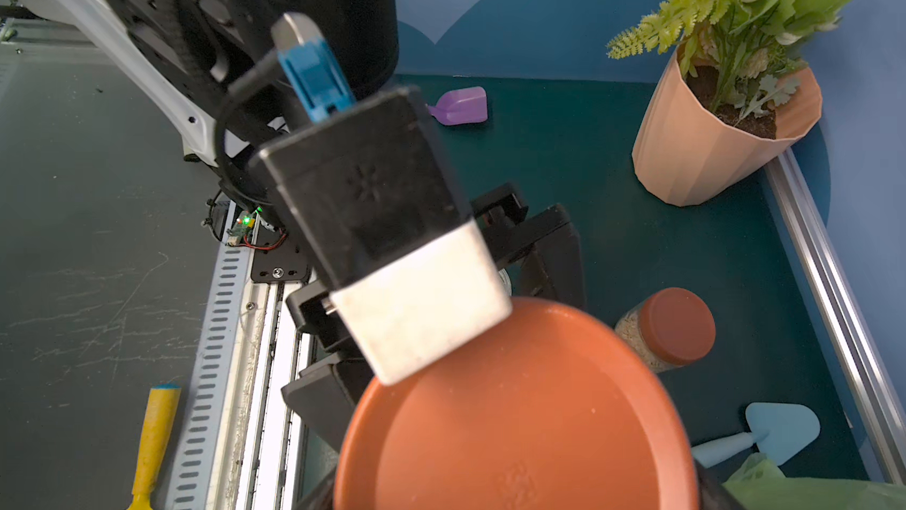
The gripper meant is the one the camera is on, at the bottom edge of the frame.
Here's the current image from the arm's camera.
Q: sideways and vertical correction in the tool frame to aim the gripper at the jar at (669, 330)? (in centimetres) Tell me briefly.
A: The gripper should go 18.5cm right and 14.3cm down.
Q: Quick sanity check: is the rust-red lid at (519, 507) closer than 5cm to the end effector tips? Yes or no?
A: Yes.
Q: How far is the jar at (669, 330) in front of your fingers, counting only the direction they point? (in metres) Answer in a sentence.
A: The jar at (669, 330) lies ahead of the gripper tips, along the gripper axis, by 0.281m.
